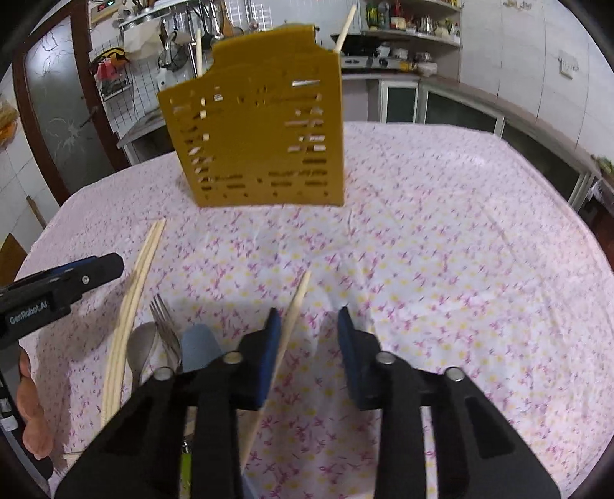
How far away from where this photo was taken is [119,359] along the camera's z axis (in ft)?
0.392

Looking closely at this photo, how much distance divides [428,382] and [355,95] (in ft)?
4.142

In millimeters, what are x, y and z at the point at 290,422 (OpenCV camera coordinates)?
(-9, 87, 98)

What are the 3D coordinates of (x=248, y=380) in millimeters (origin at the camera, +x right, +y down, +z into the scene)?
(-20, 44, 70)

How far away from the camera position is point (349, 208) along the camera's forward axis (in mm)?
200

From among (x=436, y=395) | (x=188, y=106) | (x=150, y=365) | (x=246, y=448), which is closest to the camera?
(x=436, y=395)

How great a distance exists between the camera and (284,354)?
123 mm

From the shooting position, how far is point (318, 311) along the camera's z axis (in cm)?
14.0

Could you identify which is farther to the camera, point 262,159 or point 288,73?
point 262,159

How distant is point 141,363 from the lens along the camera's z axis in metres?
0.119

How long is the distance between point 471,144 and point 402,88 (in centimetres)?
103.3

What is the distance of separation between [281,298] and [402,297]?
77 mm

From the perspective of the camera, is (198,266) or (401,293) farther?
(198,266)

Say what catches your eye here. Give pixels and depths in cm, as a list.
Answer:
- spoon (140, 353): 12.4 cm
- table (460, 250): 15.7 cm
- single chopstick (293, 307): 14.3 cm
- blue-grey utensil (199, 342): 12.2 cm
- fork (165, 323): 14.0 cm

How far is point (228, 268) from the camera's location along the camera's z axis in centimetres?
16.8

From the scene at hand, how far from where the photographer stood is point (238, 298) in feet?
0.493

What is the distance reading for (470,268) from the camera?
145mm

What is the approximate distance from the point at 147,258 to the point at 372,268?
0.194 metres
